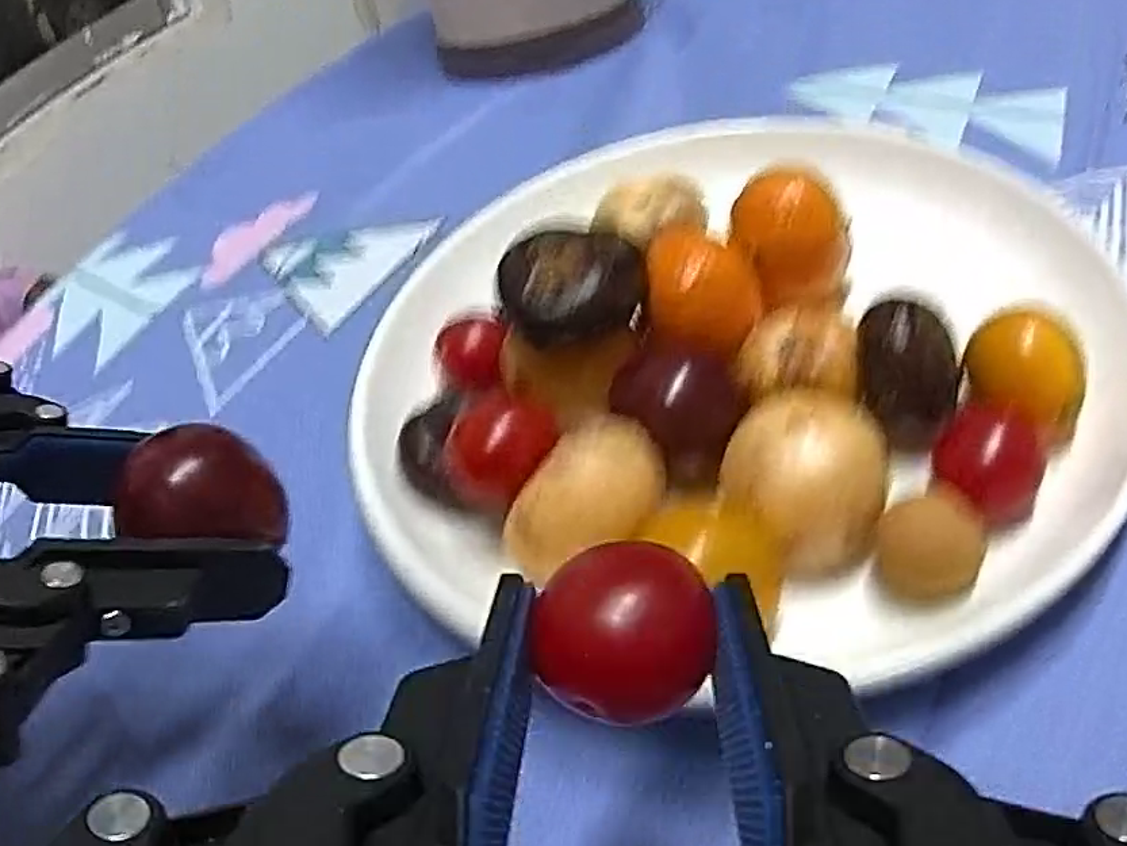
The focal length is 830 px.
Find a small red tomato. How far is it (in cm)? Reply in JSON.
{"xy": [620, 638], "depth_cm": 10.9}
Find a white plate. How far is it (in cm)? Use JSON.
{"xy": [966, 234], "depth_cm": 29.5}
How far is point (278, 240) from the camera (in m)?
0.442
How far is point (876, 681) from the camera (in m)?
0.162
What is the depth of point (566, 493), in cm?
20.0
